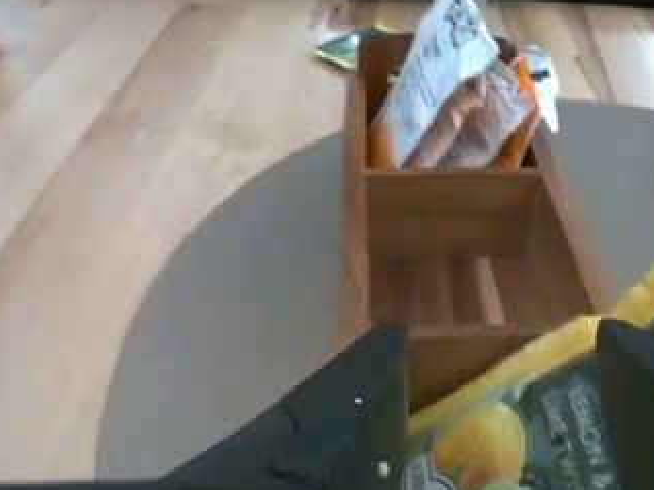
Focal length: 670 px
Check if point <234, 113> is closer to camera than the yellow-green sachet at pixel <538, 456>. No
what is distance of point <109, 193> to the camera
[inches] Somewhere near 12.4 inches.
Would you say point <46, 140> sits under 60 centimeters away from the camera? Yes
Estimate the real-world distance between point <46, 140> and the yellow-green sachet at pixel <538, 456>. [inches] Looks like 11.4 inches.
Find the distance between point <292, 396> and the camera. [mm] Somewhere near 77 millimeters.
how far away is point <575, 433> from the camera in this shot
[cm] It's roughly 14.6 centimeters from the lens.
